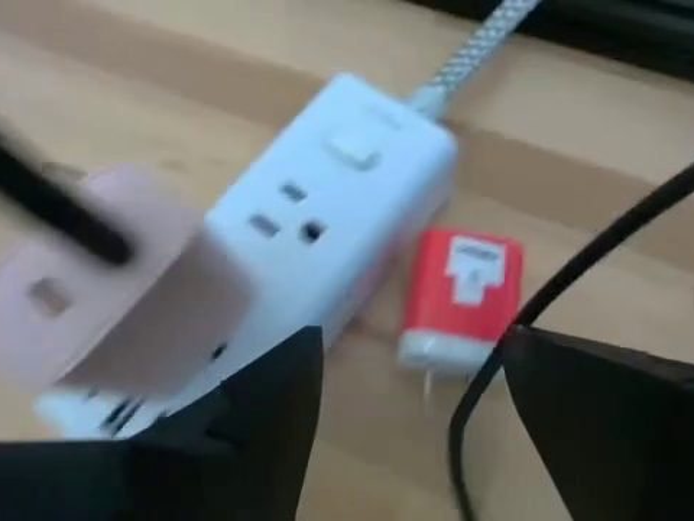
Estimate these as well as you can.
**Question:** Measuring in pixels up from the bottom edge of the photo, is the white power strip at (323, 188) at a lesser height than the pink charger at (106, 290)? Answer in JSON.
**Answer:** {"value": "no"}

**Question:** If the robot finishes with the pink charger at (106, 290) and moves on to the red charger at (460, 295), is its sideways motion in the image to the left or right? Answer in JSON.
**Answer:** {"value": "right"}

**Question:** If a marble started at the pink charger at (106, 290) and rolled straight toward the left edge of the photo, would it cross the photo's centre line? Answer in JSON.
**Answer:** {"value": "no"}

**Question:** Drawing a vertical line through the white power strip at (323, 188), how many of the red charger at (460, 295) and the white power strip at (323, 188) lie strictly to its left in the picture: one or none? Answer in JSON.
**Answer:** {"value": "none"}

